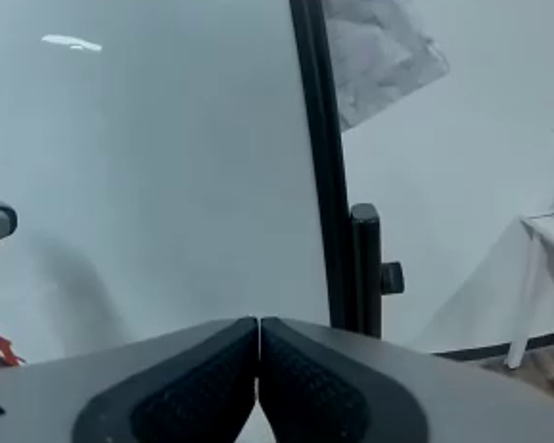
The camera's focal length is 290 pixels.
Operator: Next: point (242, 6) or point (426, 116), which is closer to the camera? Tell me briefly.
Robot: Point (242, 6), I think.
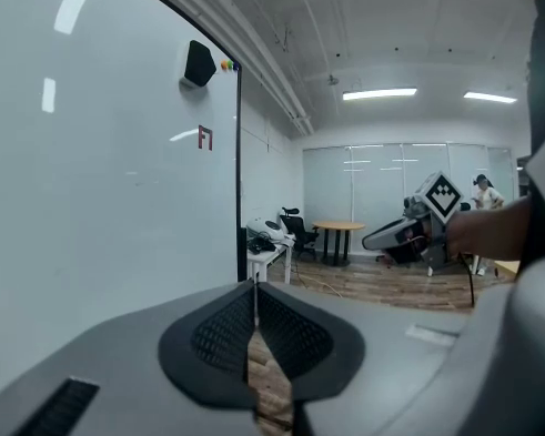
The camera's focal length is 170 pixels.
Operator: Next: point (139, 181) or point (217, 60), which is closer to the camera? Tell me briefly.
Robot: Point (139, 181), I think.
